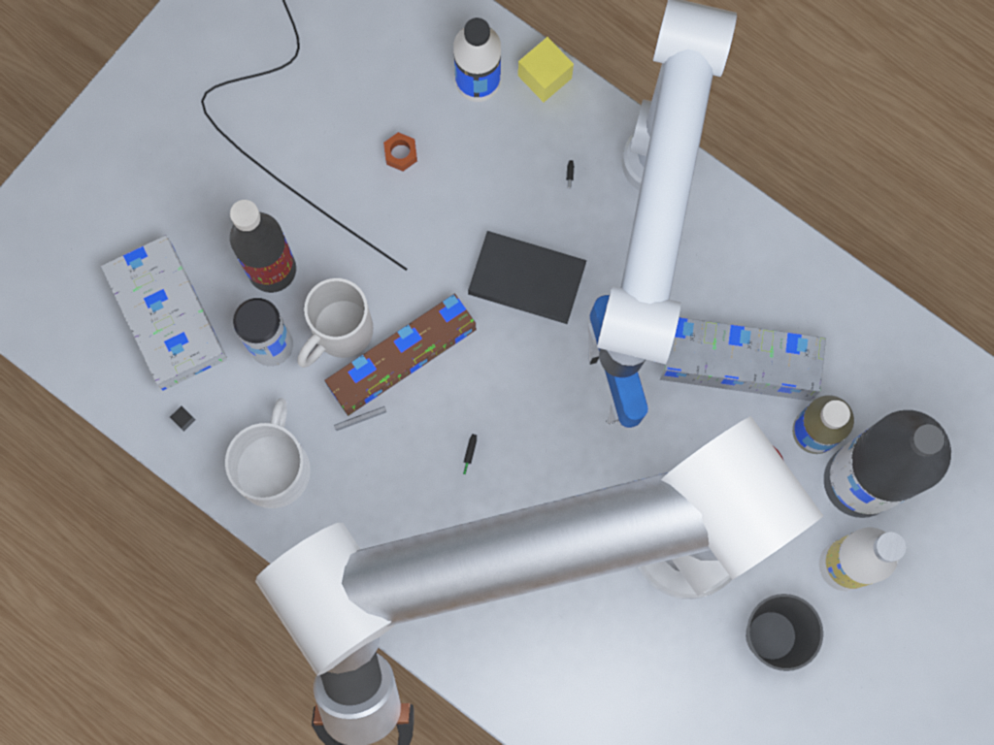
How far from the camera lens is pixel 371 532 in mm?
1950

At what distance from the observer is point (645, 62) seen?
111.04 inches

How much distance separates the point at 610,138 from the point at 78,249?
662 millimetres

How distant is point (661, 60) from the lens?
5.295 feet

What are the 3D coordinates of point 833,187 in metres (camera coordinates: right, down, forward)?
(0.561, -0.309, 2.778)

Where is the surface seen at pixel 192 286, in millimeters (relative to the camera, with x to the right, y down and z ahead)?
(-366, -103, 2002)

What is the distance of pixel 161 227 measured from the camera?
202.2 cm

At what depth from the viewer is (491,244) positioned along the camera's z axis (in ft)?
6.552

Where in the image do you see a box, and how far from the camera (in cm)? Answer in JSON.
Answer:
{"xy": [745, 359], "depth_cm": 192.9}

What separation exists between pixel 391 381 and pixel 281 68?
42.6cm

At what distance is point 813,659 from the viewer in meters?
1.923

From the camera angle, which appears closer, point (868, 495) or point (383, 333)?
point (868, 495)

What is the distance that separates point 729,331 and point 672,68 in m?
0.429

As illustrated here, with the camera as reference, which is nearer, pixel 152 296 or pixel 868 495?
pixel 868 495

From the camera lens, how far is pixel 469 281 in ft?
6.595

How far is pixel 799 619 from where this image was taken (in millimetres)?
1895

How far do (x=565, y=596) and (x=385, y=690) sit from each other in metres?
0.336

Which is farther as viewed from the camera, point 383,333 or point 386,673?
point 383,333
